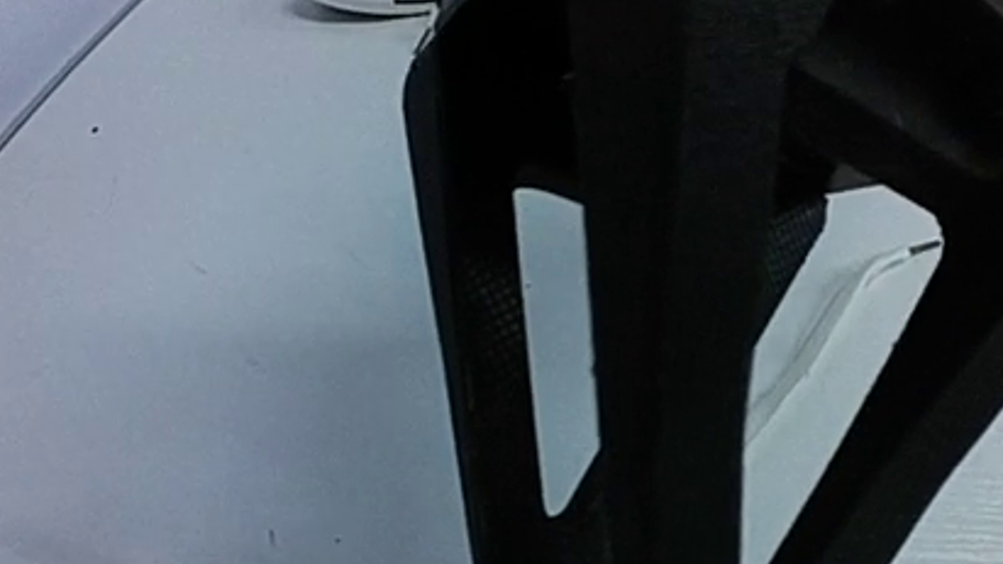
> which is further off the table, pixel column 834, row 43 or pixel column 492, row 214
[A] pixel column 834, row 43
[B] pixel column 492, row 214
[A] pixel column 834, row 43
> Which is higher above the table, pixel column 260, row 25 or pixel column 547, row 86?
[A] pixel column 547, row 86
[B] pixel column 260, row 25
[A] pixel column 547, row 86
